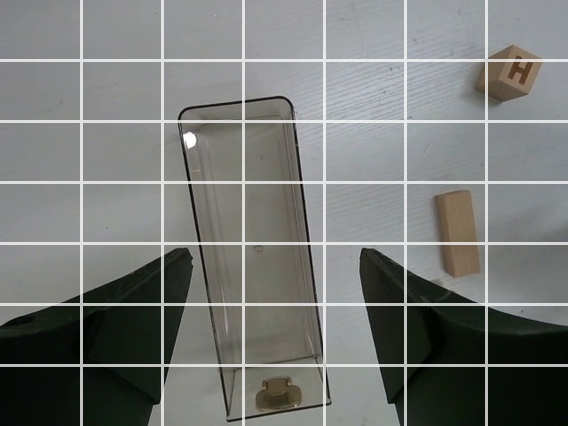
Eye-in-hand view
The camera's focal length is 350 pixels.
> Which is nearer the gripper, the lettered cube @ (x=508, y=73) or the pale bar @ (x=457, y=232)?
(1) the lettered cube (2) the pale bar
(2)
